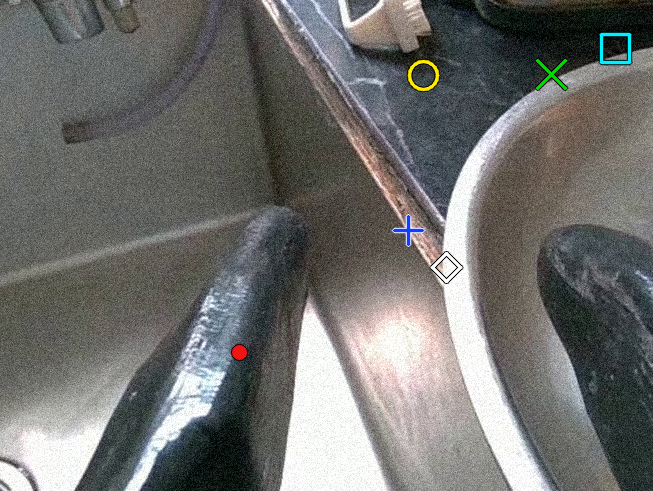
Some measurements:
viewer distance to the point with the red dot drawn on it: 6.3 cm
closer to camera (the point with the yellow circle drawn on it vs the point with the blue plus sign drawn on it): the point with the blue plus sign drawn on it
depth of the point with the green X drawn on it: 20.1 cm
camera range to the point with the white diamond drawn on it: 10.3 cm
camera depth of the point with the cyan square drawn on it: 21.1 cm
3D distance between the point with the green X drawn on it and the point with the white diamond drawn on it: 13.6 cm
